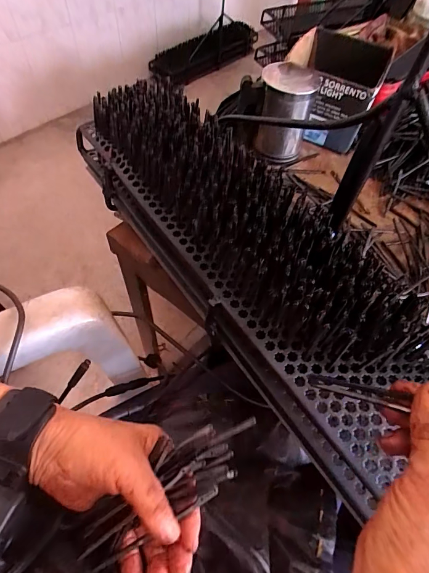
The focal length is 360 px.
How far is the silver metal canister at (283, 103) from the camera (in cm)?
53.2
